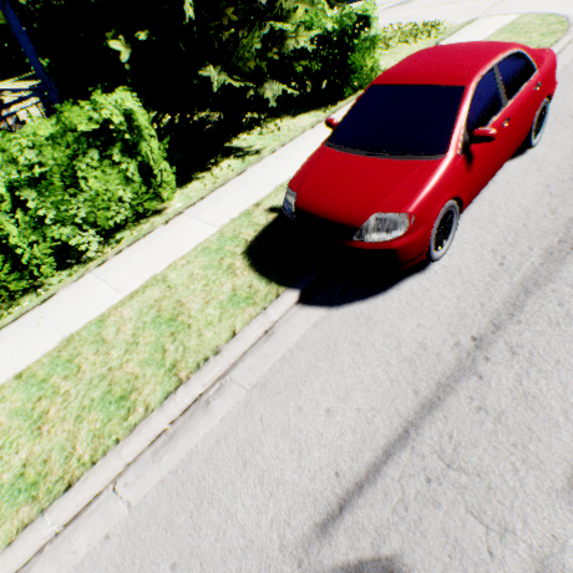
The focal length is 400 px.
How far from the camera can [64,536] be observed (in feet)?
10.6

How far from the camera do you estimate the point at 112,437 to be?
369cm

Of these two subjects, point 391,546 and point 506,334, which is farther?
point 506,334

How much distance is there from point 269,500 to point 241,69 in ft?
22.8

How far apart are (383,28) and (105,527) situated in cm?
1776

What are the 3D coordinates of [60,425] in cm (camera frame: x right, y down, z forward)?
(-224, 136, 393)

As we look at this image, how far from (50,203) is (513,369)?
20.5 ft

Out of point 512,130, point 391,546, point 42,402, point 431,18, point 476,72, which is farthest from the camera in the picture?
point 431,18

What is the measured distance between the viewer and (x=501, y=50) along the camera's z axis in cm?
492

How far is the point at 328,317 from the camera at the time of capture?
4403 mm

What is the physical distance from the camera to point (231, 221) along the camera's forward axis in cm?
624

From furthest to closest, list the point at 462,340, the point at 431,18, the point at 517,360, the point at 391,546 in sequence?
the point at 431,18 → the point at 462,340 → the point at 517,360 → the point at 391,546

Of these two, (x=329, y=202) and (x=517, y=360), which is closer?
(x=517, y=360)

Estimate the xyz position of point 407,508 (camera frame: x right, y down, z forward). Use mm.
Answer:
(830, 1523, 2879)

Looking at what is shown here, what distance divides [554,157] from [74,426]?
698cm

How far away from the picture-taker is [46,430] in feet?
12.9

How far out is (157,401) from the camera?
12.8ft

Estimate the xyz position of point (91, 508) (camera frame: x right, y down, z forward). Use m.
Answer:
(-1.63, 1.84, 3.36)

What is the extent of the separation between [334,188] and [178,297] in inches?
92.9

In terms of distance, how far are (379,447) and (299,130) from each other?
7.16 metres

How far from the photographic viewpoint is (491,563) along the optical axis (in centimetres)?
257

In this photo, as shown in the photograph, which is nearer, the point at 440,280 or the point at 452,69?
the point at 440,280

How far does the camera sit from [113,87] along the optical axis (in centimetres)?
795
